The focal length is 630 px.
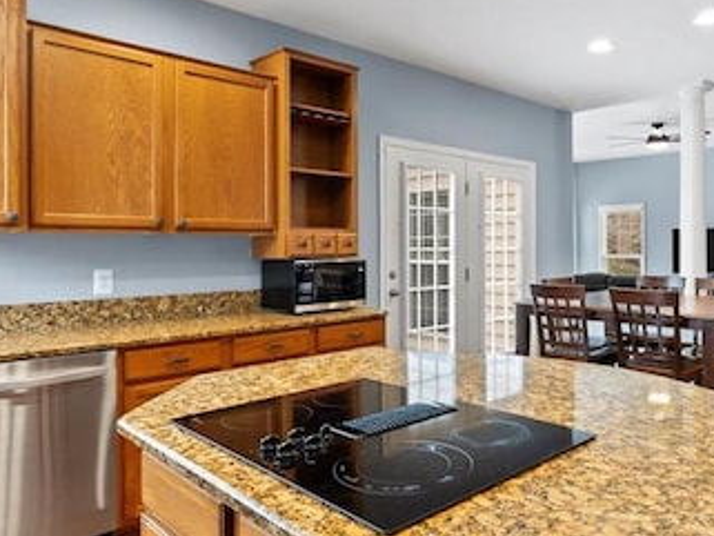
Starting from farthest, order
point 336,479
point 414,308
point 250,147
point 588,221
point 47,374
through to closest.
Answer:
point 588,221 → point 414,308 → point 250,147 → point 47,374 → point 336,479

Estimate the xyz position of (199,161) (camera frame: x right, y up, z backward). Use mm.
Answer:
(-774, 546, -3339)

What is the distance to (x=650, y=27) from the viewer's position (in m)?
3.61

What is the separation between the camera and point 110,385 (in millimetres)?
2743

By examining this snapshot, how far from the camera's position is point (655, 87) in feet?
16.4

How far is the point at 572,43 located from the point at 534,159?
172 centimetres

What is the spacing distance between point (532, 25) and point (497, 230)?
1.98m

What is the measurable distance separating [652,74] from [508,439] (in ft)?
14.3

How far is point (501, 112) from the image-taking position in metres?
5.29

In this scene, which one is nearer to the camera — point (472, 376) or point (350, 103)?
point (472, 376)

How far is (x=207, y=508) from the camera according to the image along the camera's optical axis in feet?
3.95

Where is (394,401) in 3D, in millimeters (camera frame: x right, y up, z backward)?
(102, -323, -1547)

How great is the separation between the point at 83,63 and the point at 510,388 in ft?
8.01

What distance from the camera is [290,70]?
11.8 ft

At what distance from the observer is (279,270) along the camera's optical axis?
3.70m

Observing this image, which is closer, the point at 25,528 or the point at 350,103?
the point at 25,528

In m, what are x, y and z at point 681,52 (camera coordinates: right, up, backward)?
(2.25, 1.49, -4.05)

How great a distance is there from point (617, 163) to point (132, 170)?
8504 millimetres

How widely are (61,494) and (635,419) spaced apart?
7.42 ft

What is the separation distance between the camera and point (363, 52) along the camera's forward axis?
4.32 m

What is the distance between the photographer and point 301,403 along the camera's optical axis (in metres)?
1.57

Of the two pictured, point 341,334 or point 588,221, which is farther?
point 588,221

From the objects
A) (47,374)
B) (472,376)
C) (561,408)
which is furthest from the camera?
(47,374)
